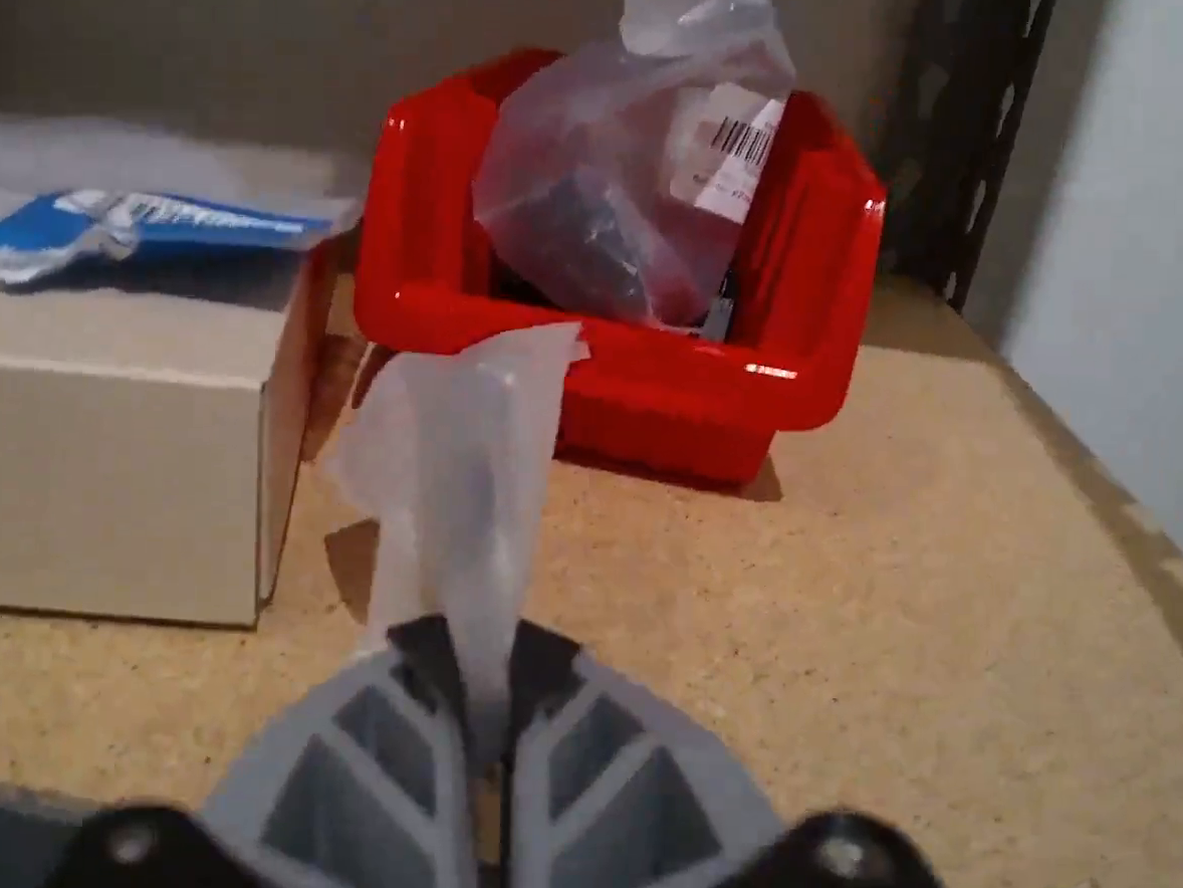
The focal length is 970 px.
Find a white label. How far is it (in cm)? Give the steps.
Pixel: (727, 126)
Edge pixels: (696, 207), (740, 85)
Size in the image = √((740 - 696)² + (207 - 85)²) = 130 px
Actual size ≈ 2.8 cm
Distance = focal length · actual size / size in the image = 970 · 2.8 / 130 = 20.9 cm
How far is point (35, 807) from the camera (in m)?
0.127
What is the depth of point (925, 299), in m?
0.377
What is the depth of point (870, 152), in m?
0.399
